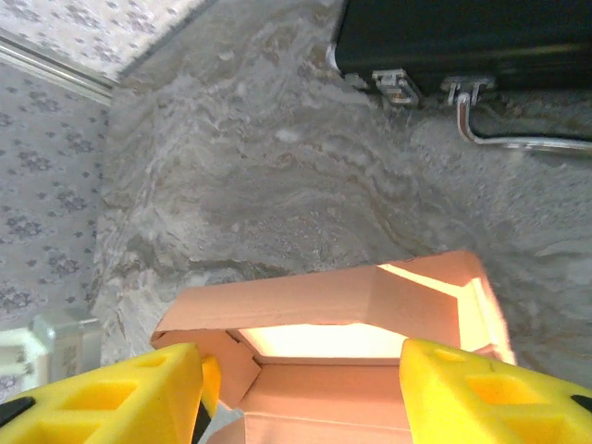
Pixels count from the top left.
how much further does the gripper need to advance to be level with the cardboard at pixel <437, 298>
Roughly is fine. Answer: around 8 centimeters
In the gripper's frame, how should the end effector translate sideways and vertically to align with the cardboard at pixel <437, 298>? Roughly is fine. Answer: right 7 centimeters, then down 4 centimeters
